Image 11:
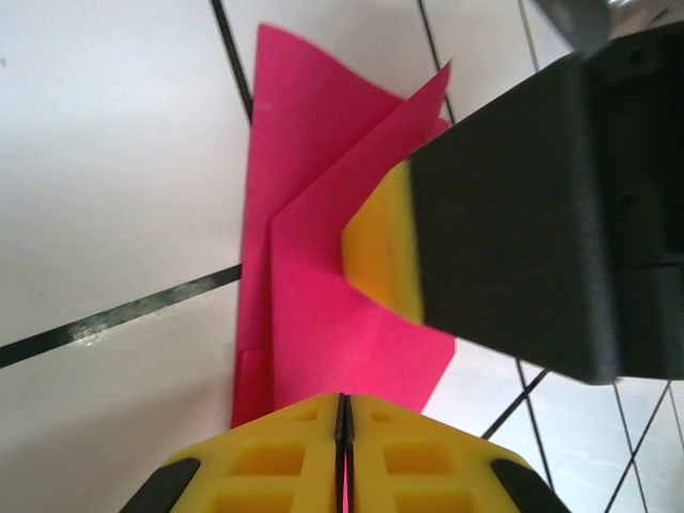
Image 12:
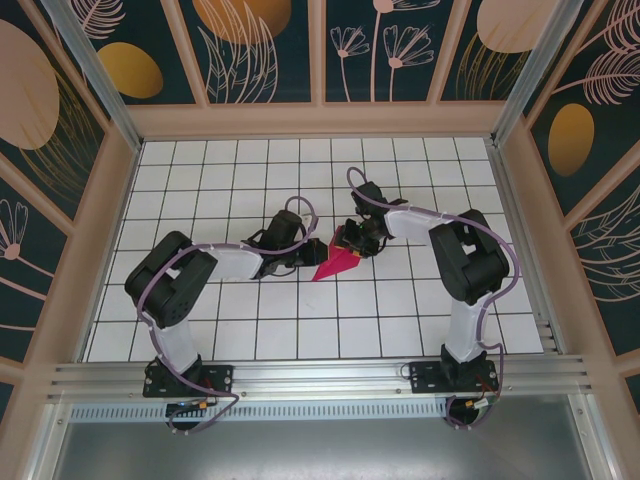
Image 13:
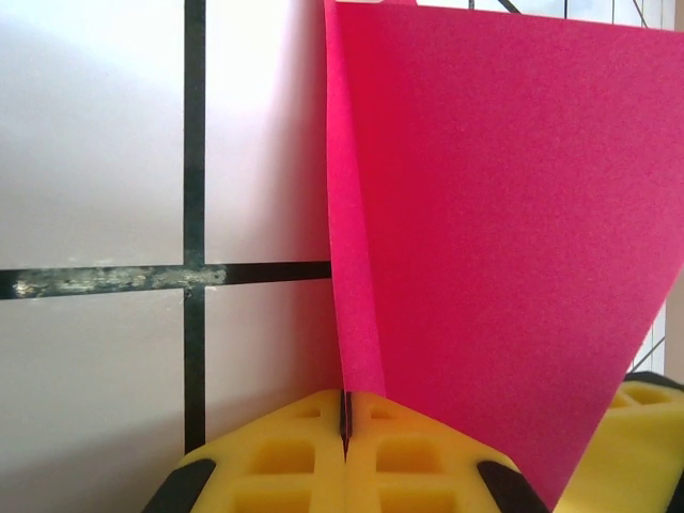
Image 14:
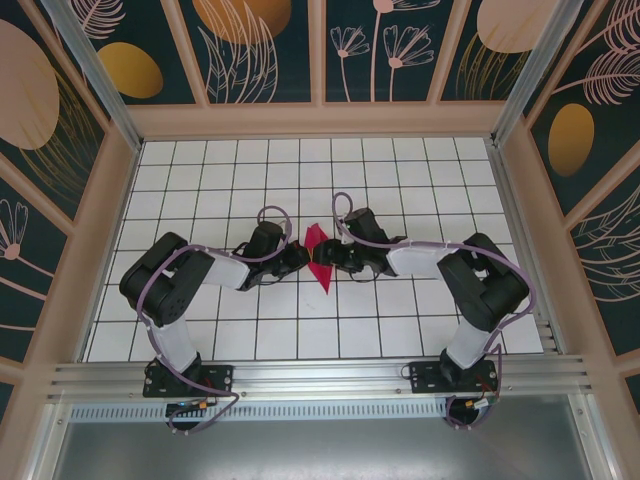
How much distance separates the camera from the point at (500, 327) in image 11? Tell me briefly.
Its depth is about 81 millimeters.

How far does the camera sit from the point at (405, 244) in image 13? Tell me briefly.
That's 97 millimeters.

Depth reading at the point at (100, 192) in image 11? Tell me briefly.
Looks like 96 millimeters.

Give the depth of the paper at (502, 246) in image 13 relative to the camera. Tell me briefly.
I'd estimate 92 millimeters.

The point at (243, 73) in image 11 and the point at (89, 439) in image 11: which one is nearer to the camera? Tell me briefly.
It's the point at (89, 439) in image 11.

